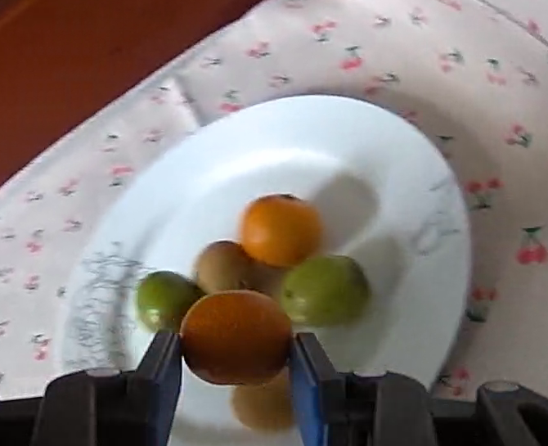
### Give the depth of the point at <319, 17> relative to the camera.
35.8 centimeters.

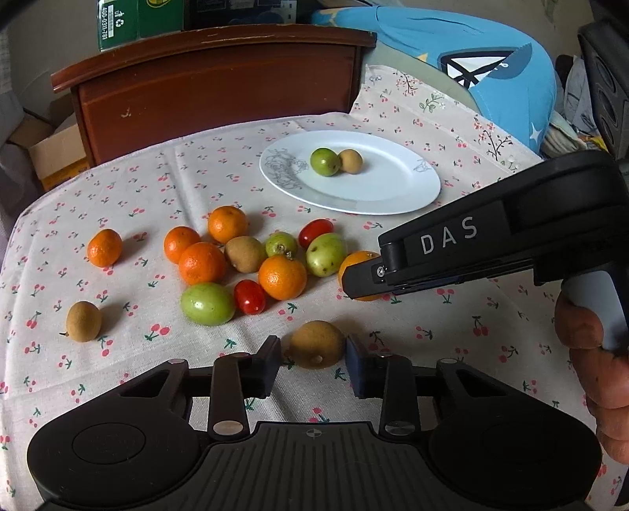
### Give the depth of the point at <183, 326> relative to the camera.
17.3 centimeters.

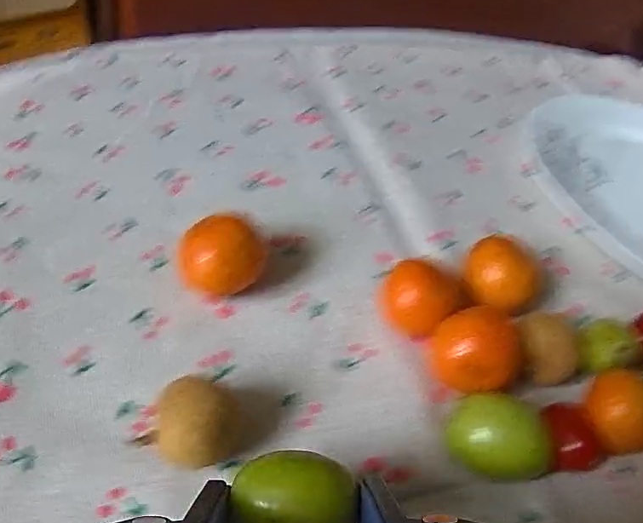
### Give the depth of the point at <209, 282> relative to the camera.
22.5 centimeters.

